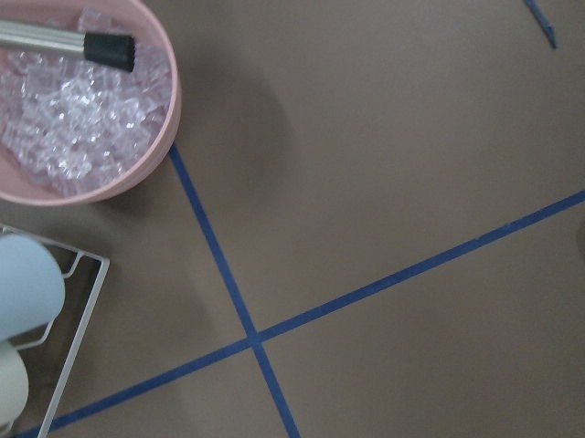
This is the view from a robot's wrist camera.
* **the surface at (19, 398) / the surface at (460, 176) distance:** 41.3 cm
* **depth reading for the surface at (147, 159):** 33.2 cm
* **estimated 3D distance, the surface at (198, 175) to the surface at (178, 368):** 18.5 cm
